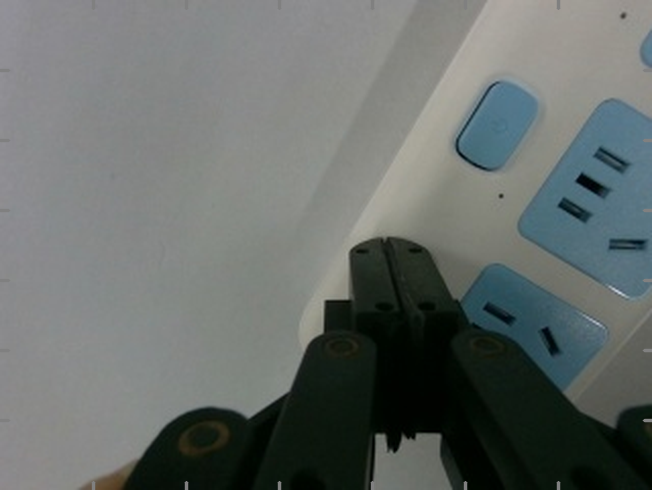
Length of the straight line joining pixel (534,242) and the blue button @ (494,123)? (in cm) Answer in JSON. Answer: {"value_cm": 2.9}
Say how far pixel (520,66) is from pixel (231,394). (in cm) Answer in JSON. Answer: {"value_cm": 13.7}
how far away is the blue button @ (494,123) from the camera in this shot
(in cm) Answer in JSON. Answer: {"value_cm": 9.4}
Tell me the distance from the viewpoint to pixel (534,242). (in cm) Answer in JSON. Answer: {"value_cm": 9.9}
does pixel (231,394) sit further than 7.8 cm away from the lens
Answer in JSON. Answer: {"value": true}
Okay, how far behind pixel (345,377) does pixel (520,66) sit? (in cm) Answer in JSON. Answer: {"value_cm": 2.7}
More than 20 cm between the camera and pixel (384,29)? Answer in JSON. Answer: {"value": false}
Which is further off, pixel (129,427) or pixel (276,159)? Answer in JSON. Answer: {"value": "pixel (129,427)"}
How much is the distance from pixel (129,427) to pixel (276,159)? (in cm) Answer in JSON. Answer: {"value_cm": 11.9}
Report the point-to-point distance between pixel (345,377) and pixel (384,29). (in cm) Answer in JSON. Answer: {"value_cm": 9.8}
